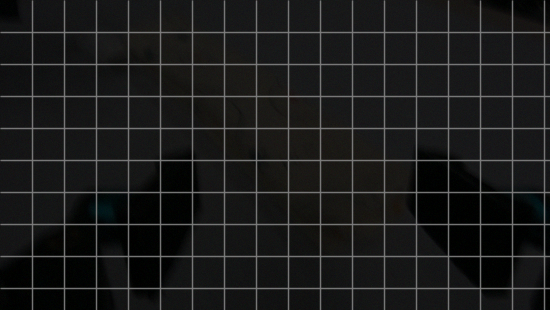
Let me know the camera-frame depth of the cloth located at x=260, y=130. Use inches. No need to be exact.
8 inches
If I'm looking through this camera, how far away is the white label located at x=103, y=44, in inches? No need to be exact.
10 inches
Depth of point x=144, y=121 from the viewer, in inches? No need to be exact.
9 inches
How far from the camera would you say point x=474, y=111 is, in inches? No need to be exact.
9 inches
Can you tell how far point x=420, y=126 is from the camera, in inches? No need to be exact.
9 inches
